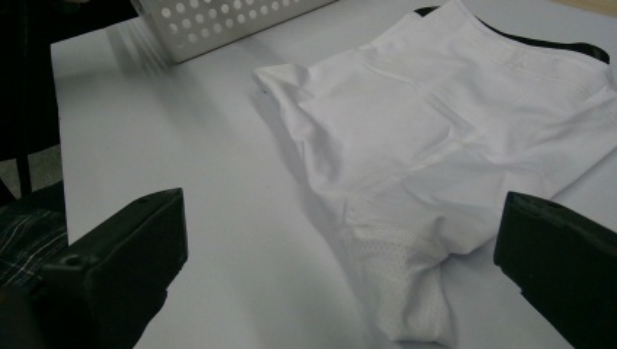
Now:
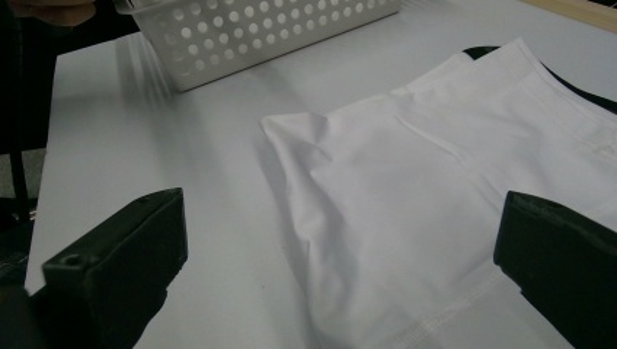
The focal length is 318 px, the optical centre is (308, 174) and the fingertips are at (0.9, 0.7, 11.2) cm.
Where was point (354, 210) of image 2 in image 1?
[336, 127]
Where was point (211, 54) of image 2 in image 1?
[202, 28]
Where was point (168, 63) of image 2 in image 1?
[164, 36]
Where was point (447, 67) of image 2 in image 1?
[401, 25]
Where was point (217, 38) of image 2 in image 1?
[207, 13]
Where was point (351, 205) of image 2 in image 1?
[333, 124]
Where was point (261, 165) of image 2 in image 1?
[256, 108]
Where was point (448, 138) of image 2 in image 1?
[406, 74]
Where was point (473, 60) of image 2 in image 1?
[422, 17]
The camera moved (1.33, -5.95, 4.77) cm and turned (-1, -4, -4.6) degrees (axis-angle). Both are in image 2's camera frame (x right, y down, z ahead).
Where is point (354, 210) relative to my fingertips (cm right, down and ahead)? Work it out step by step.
Match in image 1: (336, 127)
Lens distortion: small
Without the rotation = (336, 127) rotated by (1, 4, 4.6) degrees = (363, 124)
Disparity in y = 124 - 210 = -86 px
Pixels from centre = 124 - 174 = -50 px
Depth = (focal length * move down - pixels from centre * move ahead) / disparity = (318 * (-5.95) - (-50) * 4.77) / (-86) = (-1892.1 - (-238.5)) / (-86) = -1653.6 / (-86) = 19.2 cm
Right of the camera = (x - centre x) * depth / focal length = (354 - 308) * 19.2 / 318 = 2.8 cm
Down from the camera = (y - centre y) * depth / focal length = (210 - 174) * 19.2 / 318 = 2.2 cm
From the fingertips = (right, down, depth) - fingertips = (2.8, 2.2, 19.2) - (0.9, 0.7, 11.2) = (1.9, 1.5, 8.0) cm
Would the fingertips close on that exact spot? no
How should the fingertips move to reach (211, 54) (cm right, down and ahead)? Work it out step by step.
Match in image 1: (202, 28)
Lens distortion: small
Without the rotation = (202, 28) rotated by (1, 4, 4.6) degrees = (237, 17)
Disparity in y = 17 - 54 = -37 px
Pixels from centre = 17 - 174 = -157 px
Depth = (focal length * move down - pixels from centre * move ahead) / disparity = (318 * (-5.95) - (-157) * 4.77) / (-37) = (-1892.1 - (-748.89)) / (-37) = -1143.21 / (-37) = 30.9 cm
Right of the camera = (x - centre x) * depth / focal length = (211 - 308) * 30.9 / 318 = -9.4 cm
Down from the camera = (y - centre y) * depth / focal length = (54 - 174) * 30.9 / 318 = -11.7 cm
From the fingertips = (right, down, depth) - fingertips = (-9.4, -11.7, 30.9) - (0.9, 0.7, 11.2) = (-10.3, -12.4, 19.7) cm
Would the fingertips close on that exact spot? no
